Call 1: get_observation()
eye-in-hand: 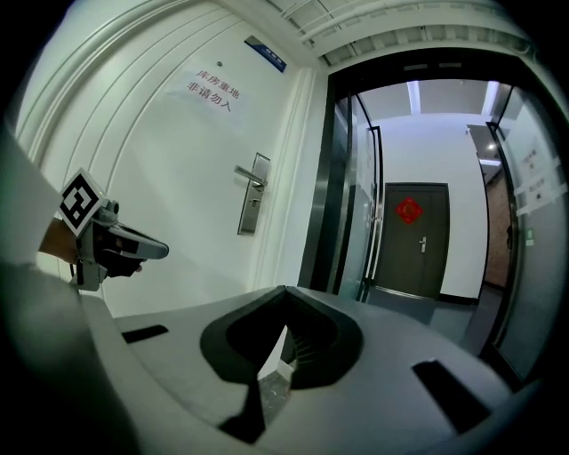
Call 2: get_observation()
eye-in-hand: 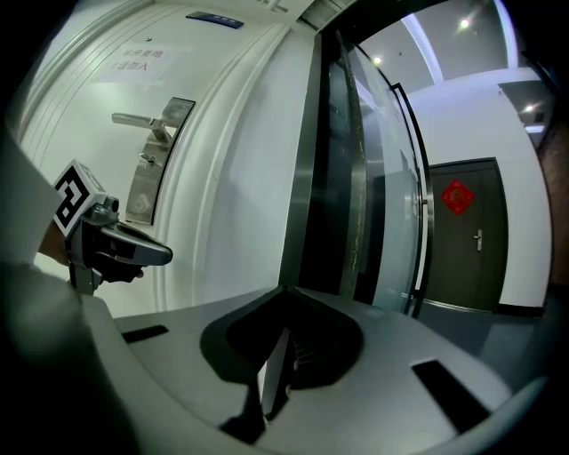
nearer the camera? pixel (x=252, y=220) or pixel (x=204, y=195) pixel (x=204, y=195)
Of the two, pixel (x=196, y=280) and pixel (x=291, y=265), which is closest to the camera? pixel (x=196, y=280)
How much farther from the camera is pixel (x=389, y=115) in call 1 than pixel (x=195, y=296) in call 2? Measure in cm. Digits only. 249.3
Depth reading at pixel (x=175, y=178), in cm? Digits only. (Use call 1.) 31.9
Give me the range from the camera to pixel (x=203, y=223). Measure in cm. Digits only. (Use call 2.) 23.3
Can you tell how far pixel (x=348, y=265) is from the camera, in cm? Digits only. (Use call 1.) 81.4
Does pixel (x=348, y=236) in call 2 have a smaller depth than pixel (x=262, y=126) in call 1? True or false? true
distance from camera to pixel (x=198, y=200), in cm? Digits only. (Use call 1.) 37.6
